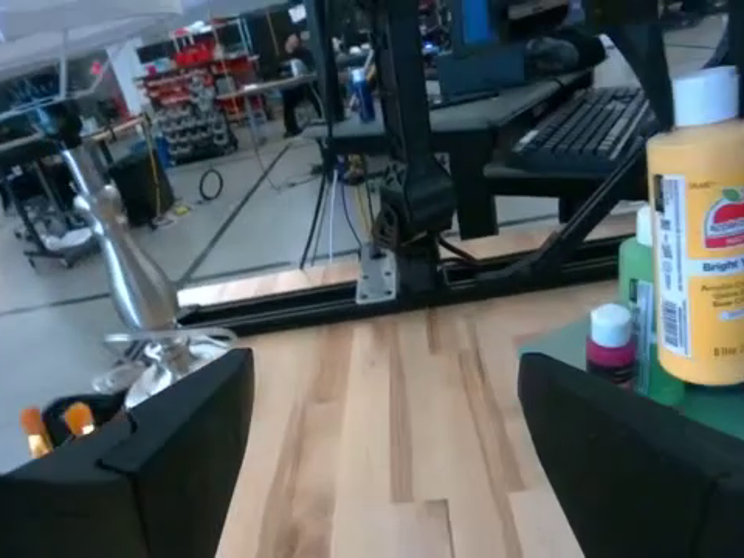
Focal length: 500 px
In a selfie-style mirrored version of this photo, is the yellow paint bottle at pixel 707,157 on the left side?
yes

A horizontal line sweeps up the photo from the bottom edge. Which of the yellow paint bottle at pixel 707,157 or the green bottle at pixel 659,386 does it touch first?
the green bottle

A time-of-flight sensor at the camera times light round trips. Which gives the shorter round trip: the yellow paint bottle at pixel 707,157 or the green bottle at pixel 659,386?
the yellow paint bottle

Moving your eyes downward from the top of the picture, which do you hit first: the white cap at pixel 704,90 or the green bottle at pixel 659,386?
the white cap

